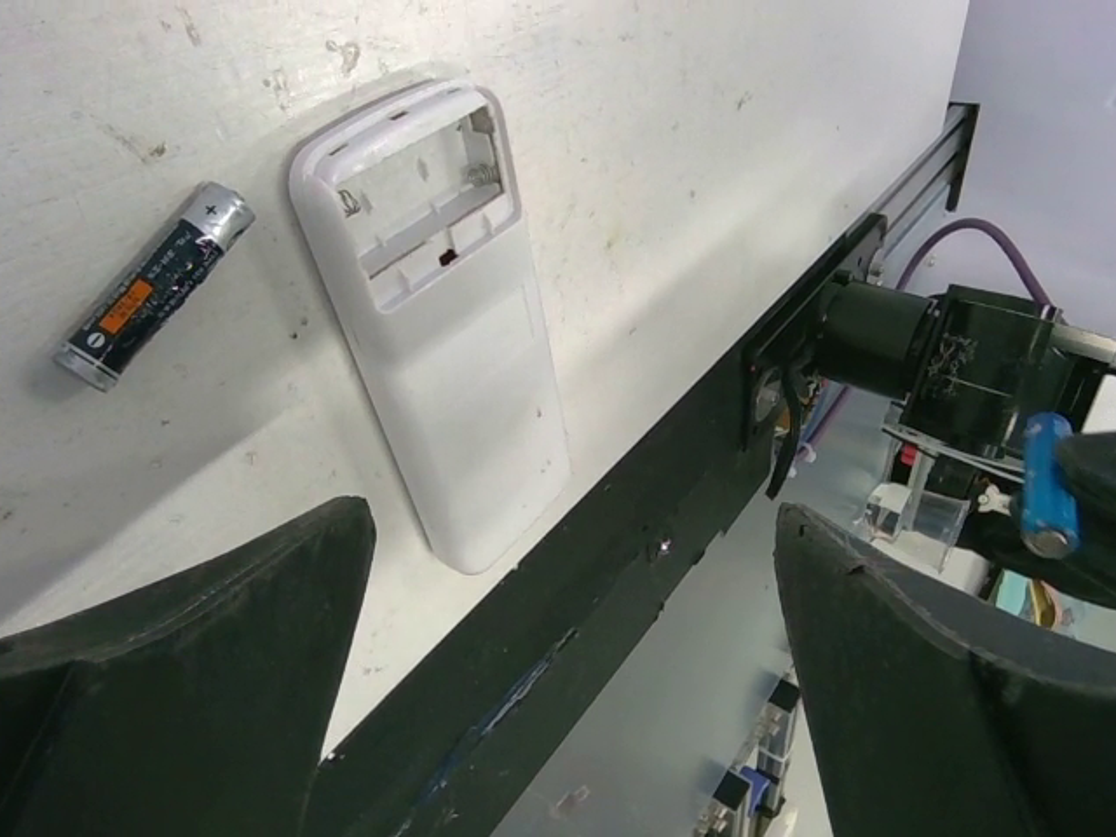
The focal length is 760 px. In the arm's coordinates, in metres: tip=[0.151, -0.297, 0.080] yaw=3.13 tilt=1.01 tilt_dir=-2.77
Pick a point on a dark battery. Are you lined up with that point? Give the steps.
Dark battery: pixel (147, 295)
Spot straight below the gripper: (335, 407)
Offset right in the image ≈ -0.039 m
Offset up in the image ≈ 0.044 m
Image right, in the arm's axes = (cos(yaw), sin(yaw)) = (cos(3.13), sin(3.13)) = (-1.000, 0.012)
Image up, in the arm's axes = (-sin(yaw), cos(yaw)) = (-0.012, -1.000)
Move = offset right × image right + offset up × image up = -0.039 × (-1.000, 0.012) + 0.044 × (-0.012, -1.000) = (0.038, -0.044) m
Target = tip + move = (0.151, -0.297) + (0.038, -0.044) = (0.189, -0.341) m
Distance to move = √(0.038² + (-0.044)²) = 0.058 m
Lined up (within 0.02 m)? 0.058 ≥ 0.02, so no
